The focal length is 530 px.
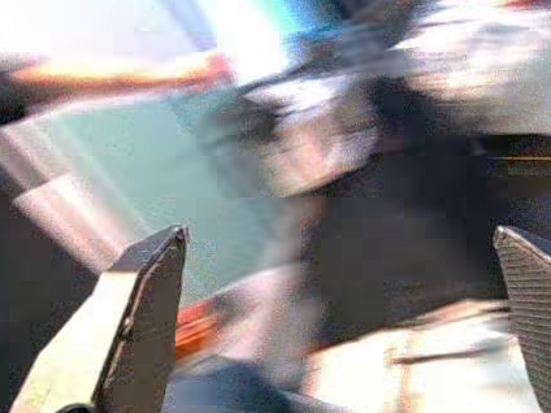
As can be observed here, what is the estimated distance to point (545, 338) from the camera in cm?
9.6

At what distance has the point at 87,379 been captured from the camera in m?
0.07

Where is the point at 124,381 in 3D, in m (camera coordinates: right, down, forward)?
(-0.022, 0.025, 0.080)

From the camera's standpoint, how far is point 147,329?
0.290ft

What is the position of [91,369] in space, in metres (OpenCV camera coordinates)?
(-0.025, 0.022, 0.074)

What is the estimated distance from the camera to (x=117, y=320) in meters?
0.08

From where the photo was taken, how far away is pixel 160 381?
93mm

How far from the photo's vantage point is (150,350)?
0.291 feet

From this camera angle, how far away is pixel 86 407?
0.07 meters

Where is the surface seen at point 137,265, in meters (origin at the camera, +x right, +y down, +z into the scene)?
(-0.024, 0.010, 0.092)

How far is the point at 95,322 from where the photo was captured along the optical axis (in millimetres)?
80

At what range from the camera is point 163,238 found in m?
0.11
